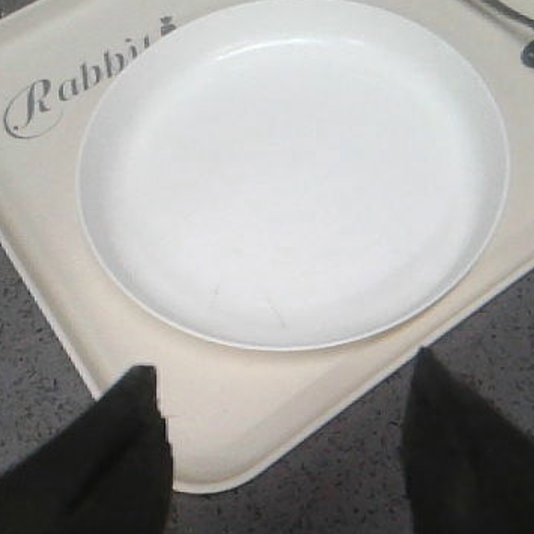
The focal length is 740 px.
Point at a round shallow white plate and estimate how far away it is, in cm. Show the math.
Location: (294, 169)
Edge pixels: (78, 174), (507, 174)
Apparent span = 507 − 78 = 429 px
Physical span ≈ 18.2 cm
Depth = focal length × physical span / apparent span = 740 × 18.2 / 429 = 31.4 cm
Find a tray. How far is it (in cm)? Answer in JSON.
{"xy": [9, 95], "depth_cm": 36.7}
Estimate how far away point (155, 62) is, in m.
0.350
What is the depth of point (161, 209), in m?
0.327
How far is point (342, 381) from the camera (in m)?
0.282
